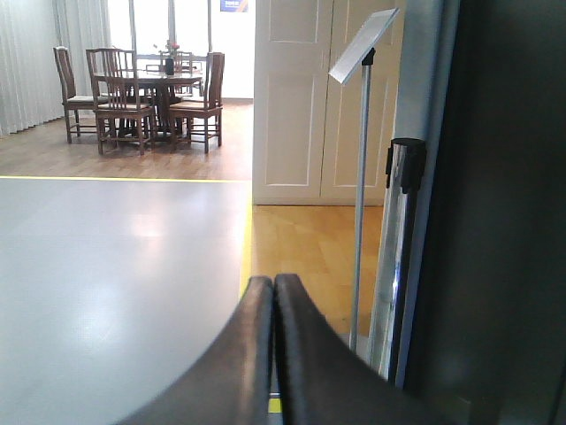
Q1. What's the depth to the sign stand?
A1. Roughly 99 centimetres

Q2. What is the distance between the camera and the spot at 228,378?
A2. Roughly 7 centimetres

